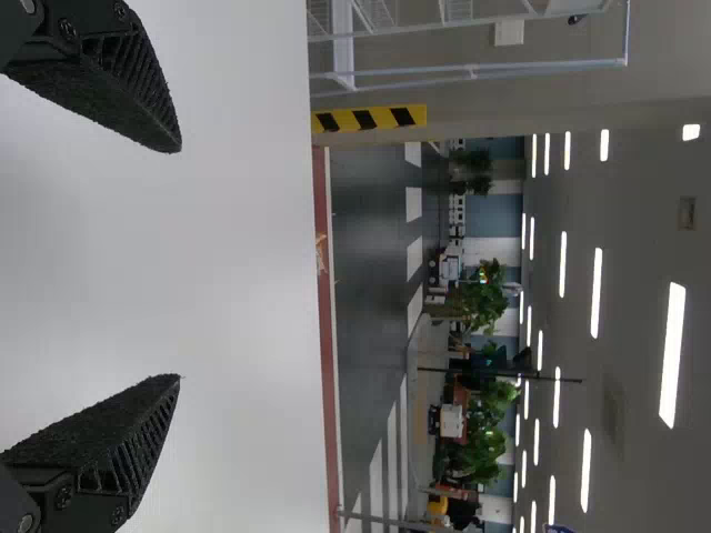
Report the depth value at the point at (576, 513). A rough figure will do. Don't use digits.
six hundred fifty-one centimetres
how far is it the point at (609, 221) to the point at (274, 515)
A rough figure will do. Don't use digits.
six hundred thirteen centimetres
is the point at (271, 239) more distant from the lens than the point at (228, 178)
yep
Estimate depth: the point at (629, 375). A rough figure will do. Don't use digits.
four hundred seventy-three centimetres
